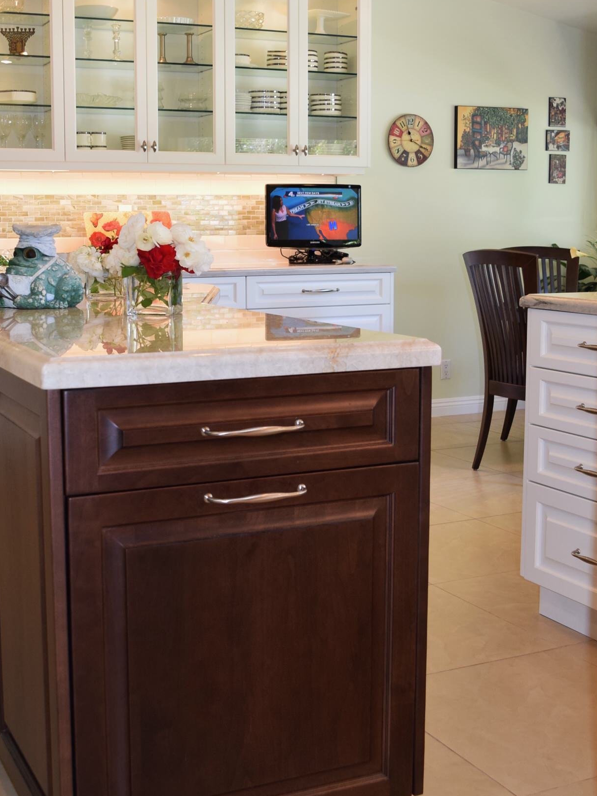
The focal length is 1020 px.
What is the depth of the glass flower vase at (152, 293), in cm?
219.3
